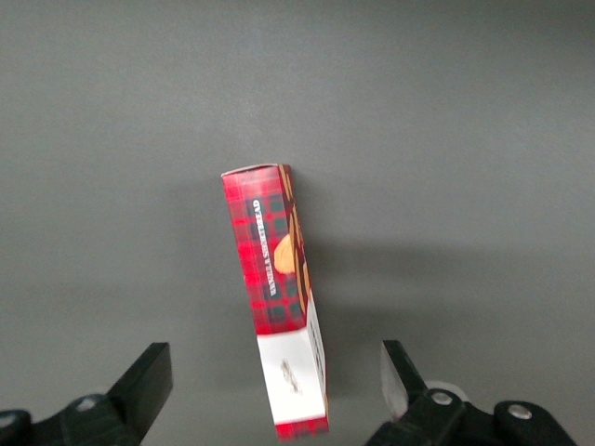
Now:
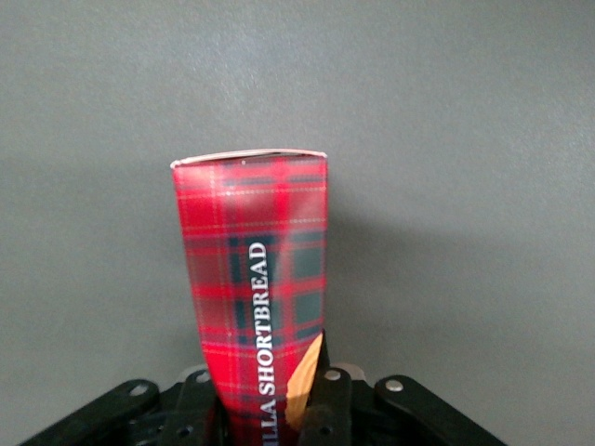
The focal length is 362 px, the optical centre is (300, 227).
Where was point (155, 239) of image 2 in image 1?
[210, 224]
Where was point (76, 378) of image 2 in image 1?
[173, 310]
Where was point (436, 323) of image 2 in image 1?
[378, 258]
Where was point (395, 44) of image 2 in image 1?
[329, 101]
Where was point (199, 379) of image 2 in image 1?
on the gripper
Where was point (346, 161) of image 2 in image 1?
[310, 168]
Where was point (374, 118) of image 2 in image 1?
[323, 142]
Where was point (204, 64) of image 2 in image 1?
[227, 126]
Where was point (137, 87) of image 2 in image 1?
[193, 143]
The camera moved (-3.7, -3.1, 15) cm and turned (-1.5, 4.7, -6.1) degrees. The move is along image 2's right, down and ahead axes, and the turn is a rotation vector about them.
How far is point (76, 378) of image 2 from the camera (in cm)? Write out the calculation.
Same point in image 1: (173, 310)
Lens distortion: small
Corrected for the turn = (173, 310) rotated by (1.5, -4.7, 6.1) degrees = (131, 287)
Parallax in y = 287 - 378 = -91 px
Pixels from centre = 287 - 227 = 60 px
Depth = (focal length * move down - pixels from centre * move ahead) / parallax = (362 * (-3.1) - 60 * 15) / (-91) = (-1122.2 - 900) / (-91) = -2022.2 / (-91) = 22.2 cm
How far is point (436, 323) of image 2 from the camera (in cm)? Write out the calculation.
Same point in image 1: (378, 258)
Lens distortion: small
Corrected for the turn = (378, 258) rotated by (1.5, -4.7, 6.1) degrees = (344, 255)
Parallax in x = 344 - 436 = -92 px
Pixels from centre = 344 - 300 = 44 px
Depth = (focal length * move right - pixels from centre * move ahead) / parallax = (362 * (-3.7) - 44 * 15) / (-92) = (-1339.4 - 660) / (-92) = -1999.4 / (-92) = 21.7 cm
